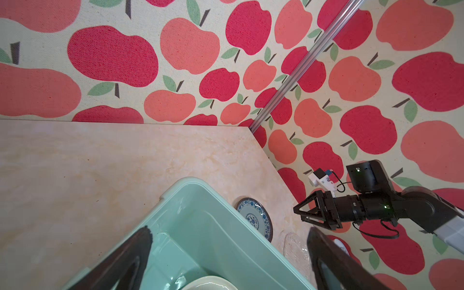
So is the mint-green plastic bin at [206, 242] left of the fingers, or right of them? -> Confirmed: left.
What's the camera's distance to the mint-green plastic bin at [206, 242]? (in centimeters) -> Approximately 34.2cm.
vertical offset of the mint-green plastic bin at [206, 242] from the tool axis in the gripper frame? (in centimeters) -> The mint-green plastic bin at [206, 242] is 24.3cm down.
